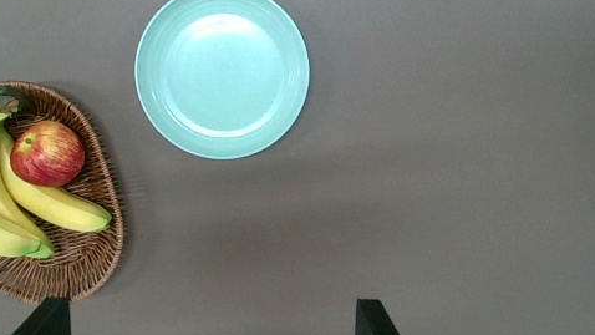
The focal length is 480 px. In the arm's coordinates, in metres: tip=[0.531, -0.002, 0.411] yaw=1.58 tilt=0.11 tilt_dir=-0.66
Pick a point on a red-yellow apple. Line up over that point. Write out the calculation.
Red-yellow apple: pixel (46, 157)
Where the gripper would land: (260, 118)
Gap right in the image ≈ -0.227 m
Gap up in the image ≈ -0.029 m
Image right, in the arm's axes = (cos(yaw), sin(yaw)) = (cos(1.58), sin(1.58)) = (-0.009, 1.000)
Image up, in the arm's axes = (-sin(yaw), cos(yaw)) = (-1.000, -0.009)
Move = gap right * image right + gap up * image up = -0.227 * (-0.009, 1.000) + (-0.029) * (-1.000, -0.009) = (0.031, -0.227) m
Target = tip + move = (0.531, -0.002) + (0.031, -0.227) = (0.562, -0.229) m
Length of the move = sqrt(0.031^2 + (-0.227)^2) = 0.229 m
Lined up before moving (within 0.02 m)? 0.229 >= 0.02, so no
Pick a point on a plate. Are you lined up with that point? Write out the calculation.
Plate: pixel (223, 71)
Where the gripper would land: (260, 118)
Gap right in the image ≈ -0.043 m
Gap up in the image ≈ 0.054 m
Image right, in the arm's axes = (cos(yaw), sin(yaw)) = (cos(1.58), sin(1.58)) = (-0.009, 1.000)
Image up, in the arm's axes = (-sin(yaw), cos(yaw)) = (-1.000, -0.009)
Move = gap right * image right + gap up * image up = -0.043 * (-0.009, 1.000) + 0.054 * (-1.000, -0.009) = (-0.054, -0.043) m
Target = tip + move = (0.531, -0.002) + (-0.054, -0.043) = (0.477, -0.045) m
Length of the move = sqrt((-0.054)^2 + (-0.043)^2) = 0.069 m
Lined up (within 0.02 m)? 0.069 >= 0.02, so no
